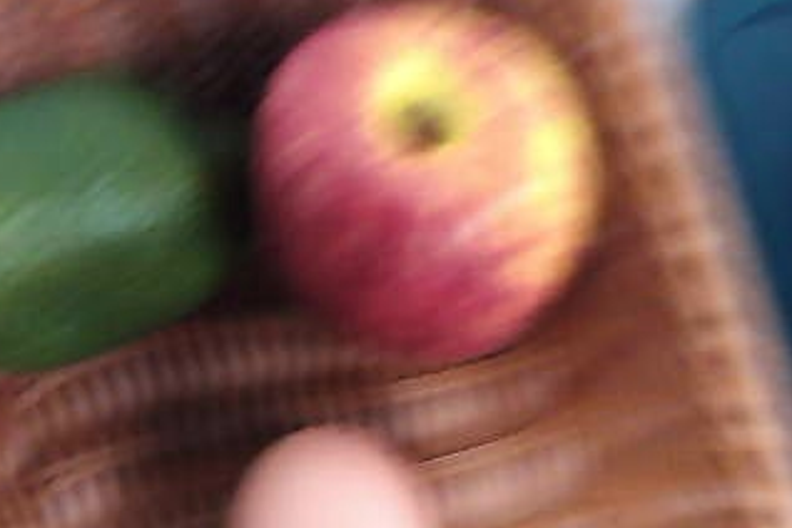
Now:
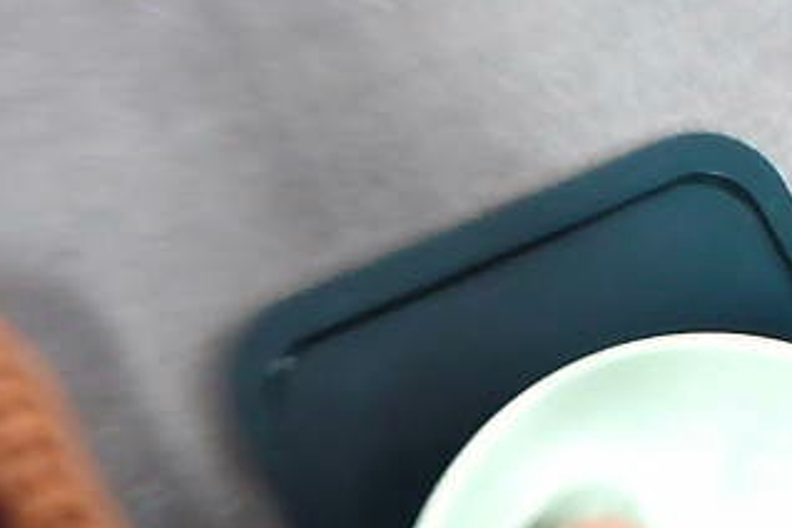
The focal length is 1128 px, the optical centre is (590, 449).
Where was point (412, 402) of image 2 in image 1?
out of view
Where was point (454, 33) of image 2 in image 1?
out of view
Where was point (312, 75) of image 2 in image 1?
out of view
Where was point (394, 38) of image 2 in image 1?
out of view
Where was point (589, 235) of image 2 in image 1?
out of view
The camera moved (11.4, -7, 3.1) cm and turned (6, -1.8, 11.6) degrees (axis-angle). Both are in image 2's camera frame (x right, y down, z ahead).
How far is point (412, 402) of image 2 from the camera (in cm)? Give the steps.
In image 1: out of view, so can't triangulate
Depth ≈ 30.4 cm
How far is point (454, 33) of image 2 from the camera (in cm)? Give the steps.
In image 1: out of view, so can't triangulate
Depth ≈ 33.9 cm
